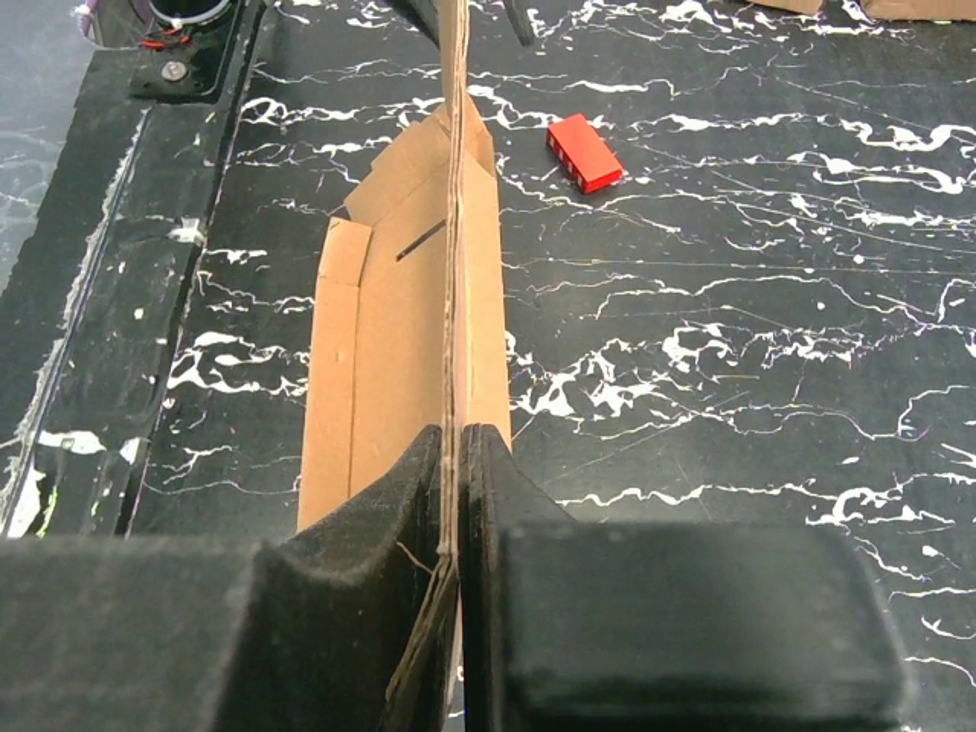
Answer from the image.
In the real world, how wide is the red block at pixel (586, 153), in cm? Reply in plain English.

The red block at pixel (586, 153) is approximately 3.3 cm in width.

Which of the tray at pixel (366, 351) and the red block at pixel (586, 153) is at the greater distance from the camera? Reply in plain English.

For the tray at pixel (366, 351) versus the red block at pixel (586, 153), the deeper object is the red block.

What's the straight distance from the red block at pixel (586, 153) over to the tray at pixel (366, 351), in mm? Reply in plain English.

The distance from the red block at pixel (586, 153) to the tray at pixel (366, 351) is 210 mm.

